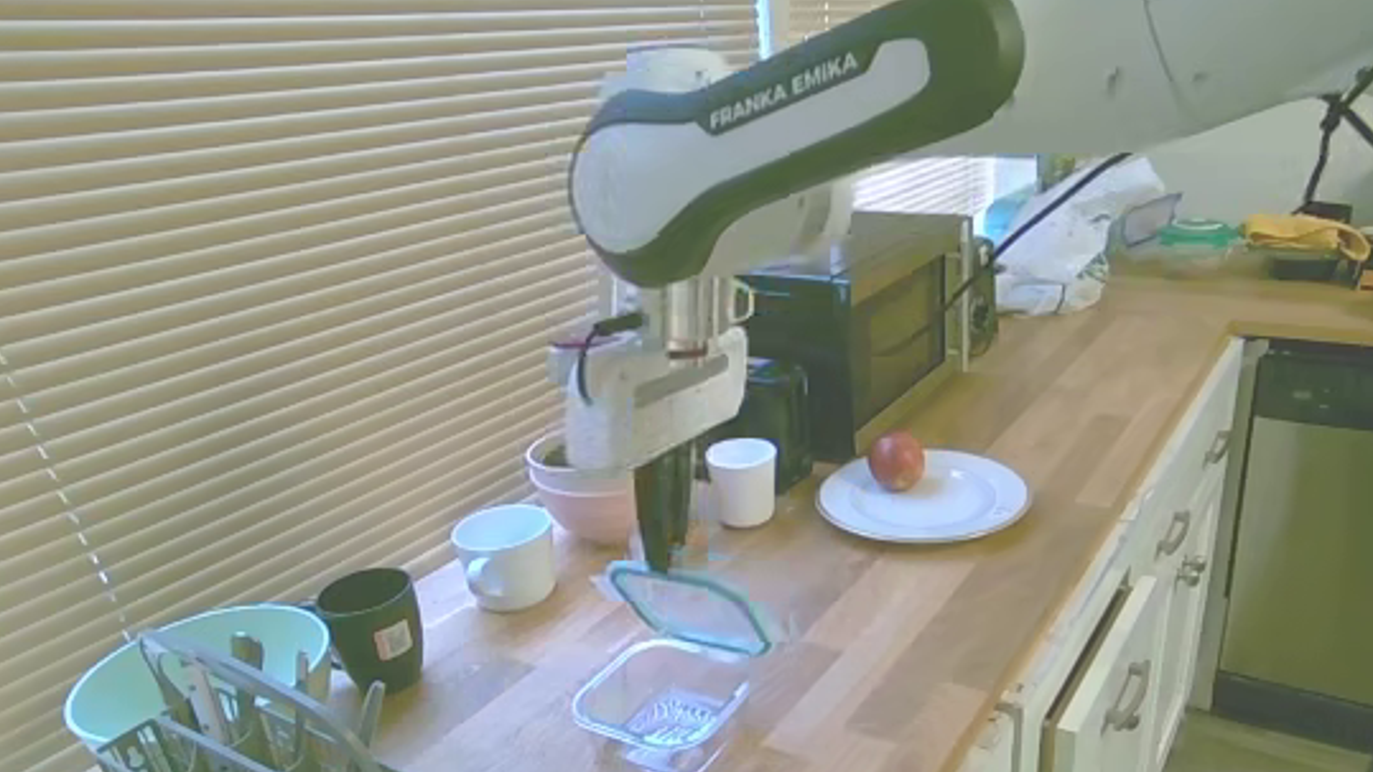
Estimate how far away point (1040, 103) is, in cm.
43.9
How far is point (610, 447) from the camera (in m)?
0.638
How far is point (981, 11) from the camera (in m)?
0.425
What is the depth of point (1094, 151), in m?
0.470
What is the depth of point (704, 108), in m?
0.494
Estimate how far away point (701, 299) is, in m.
0.668
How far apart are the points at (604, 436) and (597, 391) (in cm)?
2.9
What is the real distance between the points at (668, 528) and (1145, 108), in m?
0.433
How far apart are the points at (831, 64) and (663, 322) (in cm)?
24.4
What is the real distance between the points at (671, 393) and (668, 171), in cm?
20.9
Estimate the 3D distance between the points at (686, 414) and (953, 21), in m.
0.355
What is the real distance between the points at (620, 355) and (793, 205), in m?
0.145
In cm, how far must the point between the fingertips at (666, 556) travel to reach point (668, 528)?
3.4
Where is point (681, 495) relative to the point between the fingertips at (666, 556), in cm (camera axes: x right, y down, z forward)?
1.3, -4.6, -1.7
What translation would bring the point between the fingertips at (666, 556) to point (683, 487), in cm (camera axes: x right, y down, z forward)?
1.5, -5.2, -1.5
